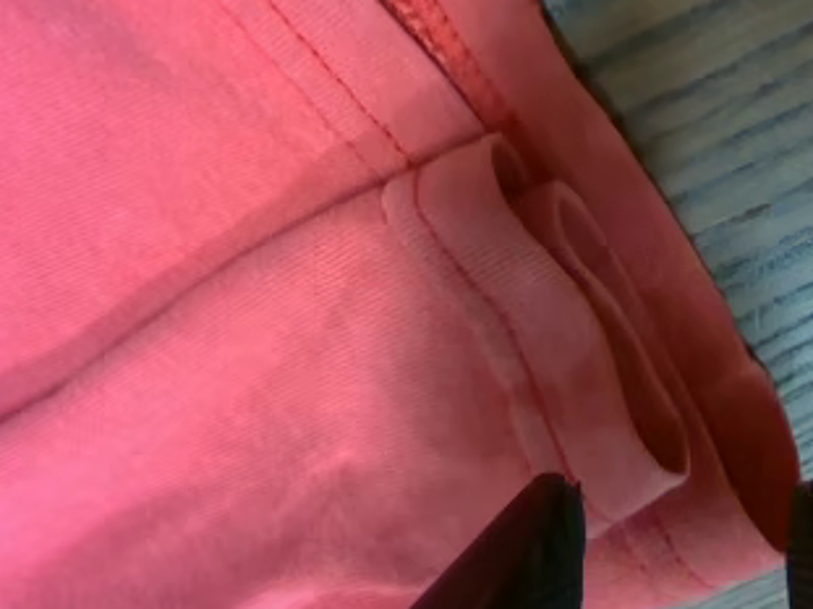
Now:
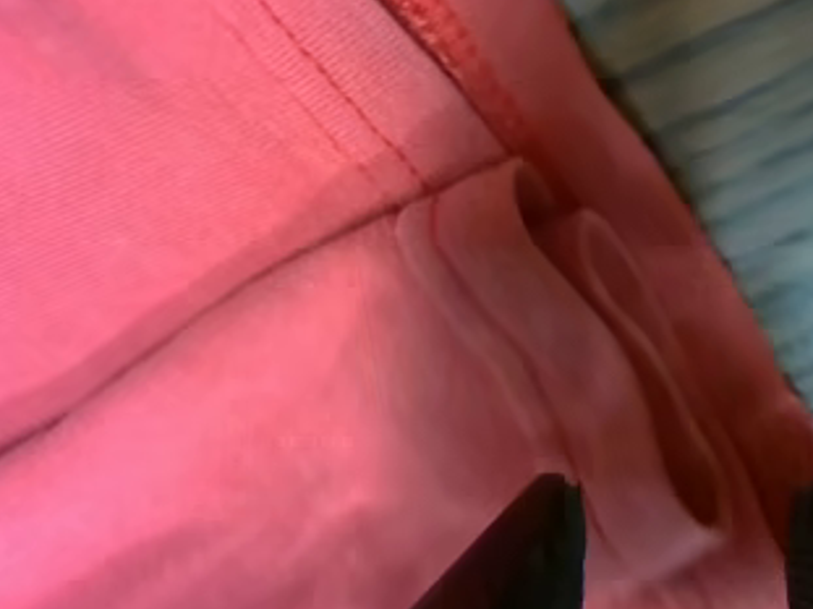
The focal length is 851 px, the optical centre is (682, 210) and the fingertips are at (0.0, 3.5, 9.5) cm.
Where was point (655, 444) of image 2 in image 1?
[623, 398]
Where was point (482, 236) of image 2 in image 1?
[463, 205]
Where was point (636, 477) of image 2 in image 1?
[605, 427]
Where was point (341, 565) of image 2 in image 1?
[327, 521]
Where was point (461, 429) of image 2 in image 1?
[442, 387]
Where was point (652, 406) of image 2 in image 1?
[620, 363]
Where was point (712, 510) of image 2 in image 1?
[676, 460]
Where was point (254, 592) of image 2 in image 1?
[245, 548]
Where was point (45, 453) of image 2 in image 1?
[47, 418]
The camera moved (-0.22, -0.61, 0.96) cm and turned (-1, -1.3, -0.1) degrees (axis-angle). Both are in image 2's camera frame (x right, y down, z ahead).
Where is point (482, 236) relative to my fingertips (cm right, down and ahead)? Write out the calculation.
Match in image 1: (463, 205)
Lens distortion: small
With the camera's turn undone = (463, 205) rotated by (1, 1.3, 0.1) degrees = (483, 190)
Parallax in y = 190 - 236 = -46 px
Pixels from centre = 190 - 210 = -20 px
Depth = (focal length * move down - pixels from centre * move ahead) / parallax = (851 * (-0.61) - (-20) * 0.96) / (-46) = (-519.11 - (-19.2)) / (-46) = -499.91 / (-46) = 10.9 cm
Right of the camera = (x - centre x) * depth / focal length = (482 - 682) * 10.9 / 851 = -2.6 cm
Down from the camera = (y - centre y) * depth / focal length = (236 - 210) * 10.9 / 851 = 0.3 cm
From the fingertips = (right, down, depth) - fingertips = (-2.6, 0.3, 10.9) - (0.0, 3.5, 9.5) = (-2.6, -3.2, 1.4) cm
Would the fingertips close on that exact spot? no
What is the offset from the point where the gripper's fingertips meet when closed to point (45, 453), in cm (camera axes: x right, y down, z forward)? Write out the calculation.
Match in image 1: (47, 418)
Lens distortion: small
With the camera's turn undone = (47, 418) rotated by (1, 1.3, 0.1) degrees = (79, 398)
Parallax in y = 398 - 453 = -55 px
Pixels from centre = 398 - 210 = 188 px
Depth = (focal length * move down - pixels from centre * move ahead) / parallax = (851 * (-0.61) - 188 * 0.96) / (-55) = (-519.11 - 180.48) / (-55) = -699.59 / (-55) = 12.7 cm
Right of the camera = (x - centre x) * depth / focal length = (45 - 682) * 12.7 / 851 = -9.5 cm
Down from the camera = (y - centre y) * depth / focal length = (453 - 210) * 12.7 / 851 = 3.6 cm
From the fingertips = (right, down, depth) - fingertips = (-9.5, 3.6, 12.7) - (0.0, 3.5, 9.5) = (-9.5, 0.1, 3.2) cm
Would the fingertips close on that exact spot? no
